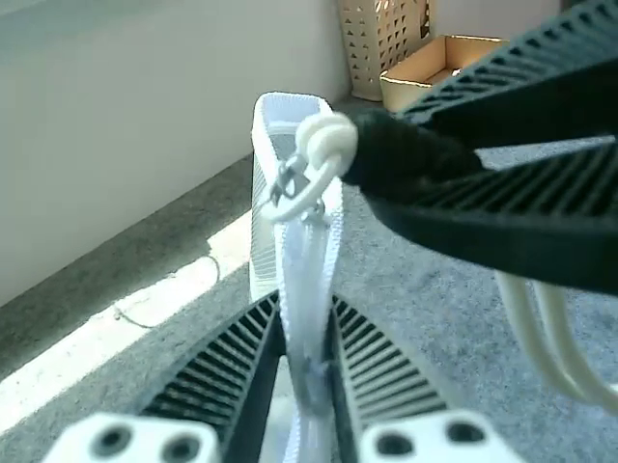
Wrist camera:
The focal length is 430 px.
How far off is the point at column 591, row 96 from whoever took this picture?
9.1 centimetres
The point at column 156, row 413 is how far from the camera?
8.0 centimetres
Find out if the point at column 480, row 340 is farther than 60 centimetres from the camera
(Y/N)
N
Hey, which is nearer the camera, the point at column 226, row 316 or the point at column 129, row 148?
the point at column 226, row 316
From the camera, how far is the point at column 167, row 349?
36.1 centimetres
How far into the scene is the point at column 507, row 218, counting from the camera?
7.7 centimetres
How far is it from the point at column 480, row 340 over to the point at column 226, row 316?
20.3 centimetres
